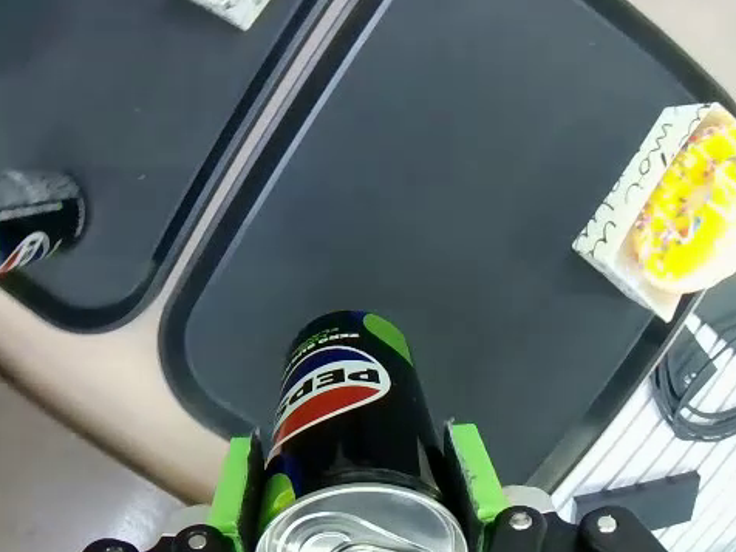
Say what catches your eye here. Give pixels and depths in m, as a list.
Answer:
- Pepsi can [337,425]: 0.132 m

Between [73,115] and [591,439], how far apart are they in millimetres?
375

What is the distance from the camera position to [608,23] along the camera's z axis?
28.1 centimetres

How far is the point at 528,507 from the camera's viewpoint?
0.350 feet

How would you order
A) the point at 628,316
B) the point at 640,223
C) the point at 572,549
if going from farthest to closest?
the point at 628,316 > the point at 640,223 > the point at 572,549

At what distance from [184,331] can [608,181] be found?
0.861ft

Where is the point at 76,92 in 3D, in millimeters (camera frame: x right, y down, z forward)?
(-169, -110, 286)

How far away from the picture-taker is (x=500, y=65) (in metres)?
0.288

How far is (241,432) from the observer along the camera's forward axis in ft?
1.079

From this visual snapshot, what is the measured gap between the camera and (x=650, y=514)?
0.508 m

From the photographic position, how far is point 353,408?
138 mm

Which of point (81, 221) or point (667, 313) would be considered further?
point (81, 221)

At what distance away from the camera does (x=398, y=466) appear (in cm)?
11.8

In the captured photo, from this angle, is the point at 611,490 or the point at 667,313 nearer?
the point at 667,313

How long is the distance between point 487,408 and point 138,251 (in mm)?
228

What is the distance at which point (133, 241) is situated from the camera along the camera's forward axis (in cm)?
30.5

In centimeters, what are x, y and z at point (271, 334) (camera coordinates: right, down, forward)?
(-5.5, 3.4, 31.9)

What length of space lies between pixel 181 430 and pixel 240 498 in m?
0.242
